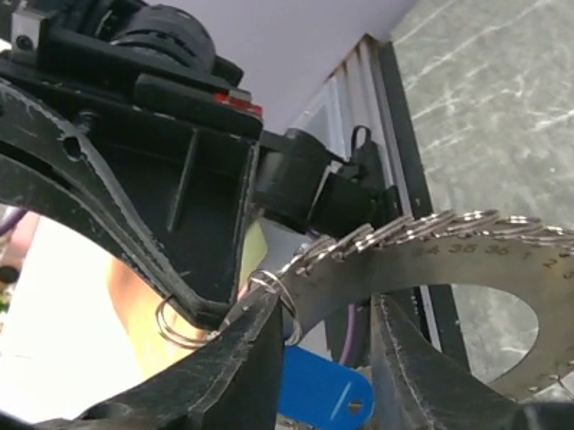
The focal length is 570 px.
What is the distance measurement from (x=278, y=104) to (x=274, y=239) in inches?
8.07

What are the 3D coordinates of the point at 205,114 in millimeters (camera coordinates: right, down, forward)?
(-31, -38, 222)

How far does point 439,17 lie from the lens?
2.077 ft

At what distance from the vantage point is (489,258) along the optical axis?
153 millimetres

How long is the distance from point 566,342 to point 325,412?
3.29 inches

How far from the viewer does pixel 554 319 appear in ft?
0.563

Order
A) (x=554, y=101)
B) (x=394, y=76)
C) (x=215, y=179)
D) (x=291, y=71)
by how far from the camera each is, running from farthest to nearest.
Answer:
1. (x=291, y=71)
2. (x=394, y=76)
3. (x=554, y=101)
4. (x=215, y=179)

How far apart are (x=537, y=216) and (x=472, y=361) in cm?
11.9

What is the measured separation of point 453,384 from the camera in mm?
82

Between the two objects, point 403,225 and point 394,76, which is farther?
point 394,76

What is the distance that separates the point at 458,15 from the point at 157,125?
482mm

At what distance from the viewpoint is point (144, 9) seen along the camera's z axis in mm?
314

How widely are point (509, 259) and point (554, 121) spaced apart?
322 millimetres

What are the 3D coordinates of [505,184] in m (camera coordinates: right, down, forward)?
(0.179, -0.025, 0.448)

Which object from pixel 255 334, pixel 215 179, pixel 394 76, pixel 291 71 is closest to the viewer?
pixel 255 334

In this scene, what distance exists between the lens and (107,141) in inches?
8.60

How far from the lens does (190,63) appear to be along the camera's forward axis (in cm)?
27.1

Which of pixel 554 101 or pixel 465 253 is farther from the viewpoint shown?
pixel 554 101

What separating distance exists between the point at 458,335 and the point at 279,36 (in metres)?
0.485

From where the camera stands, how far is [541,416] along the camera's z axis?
32 mm

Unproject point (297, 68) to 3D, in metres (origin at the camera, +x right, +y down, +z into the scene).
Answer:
(0.015, -0.203, 0.794)

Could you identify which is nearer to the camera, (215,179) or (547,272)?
(547,272)

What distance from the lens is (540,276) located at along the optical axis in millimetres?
159
